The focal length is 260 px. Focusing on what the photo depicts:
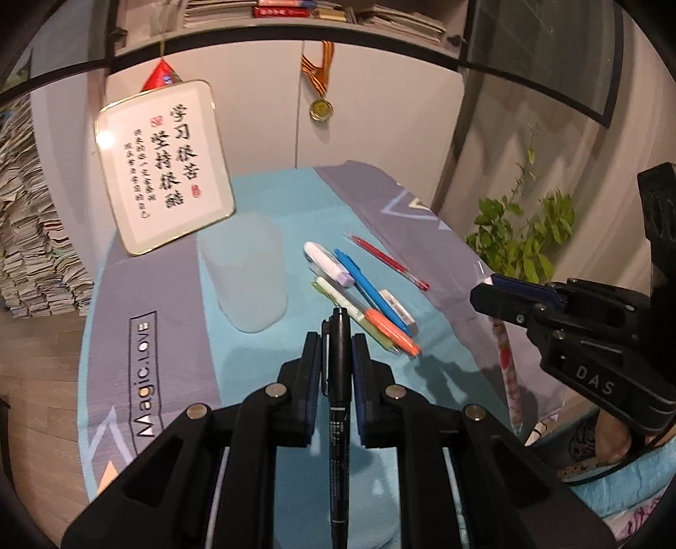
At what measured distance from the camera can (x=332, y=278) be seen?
298mm

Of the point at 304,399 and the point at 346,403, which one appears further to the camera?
the point at 346,403

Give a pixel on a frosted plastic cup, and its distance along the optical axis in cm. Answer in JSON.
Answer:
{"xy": [245, 275], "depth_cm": 19.1}

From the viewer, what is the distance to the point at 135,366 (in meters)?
0.193

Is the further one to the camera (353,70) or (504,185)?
(504,185)

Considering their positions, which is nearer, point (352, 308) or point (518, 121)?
point (352, 308)

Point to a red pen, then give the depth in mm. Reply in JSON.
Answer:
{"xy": [389, 262], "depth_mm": 337}

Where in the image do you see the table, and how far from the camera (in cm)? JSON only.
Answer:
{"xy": [262, 372], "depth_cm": 21.8}

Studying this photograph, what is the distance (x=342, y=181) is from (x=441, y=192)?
0.607 m

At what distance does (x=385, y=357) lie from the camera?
0.796ft

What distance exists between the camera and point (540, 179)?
54.7 cm

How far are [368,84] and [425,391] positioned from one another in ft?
2.343

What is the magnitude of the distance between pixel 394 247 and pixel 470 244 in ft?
1.022

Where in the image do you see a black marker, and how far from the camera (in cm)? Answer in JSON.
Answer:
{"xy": [338, 380], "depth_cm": 10.6}

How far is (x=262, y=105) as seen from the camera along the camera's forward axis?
0.525 meters

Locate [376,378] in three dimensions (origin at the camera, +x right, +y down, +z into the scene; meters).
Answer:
(0.013, 0.037, 0.088)

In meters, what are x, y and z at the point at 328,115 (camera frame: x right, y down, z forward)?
(-0.027, -0.416, 0.580)

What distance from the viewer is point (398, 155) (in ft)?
2.484

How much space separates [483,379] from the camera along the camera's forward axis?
0.752 ft

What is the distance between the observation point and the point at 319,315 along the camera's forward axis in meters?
0.272

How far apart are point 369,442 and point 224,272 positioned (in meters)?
0.160
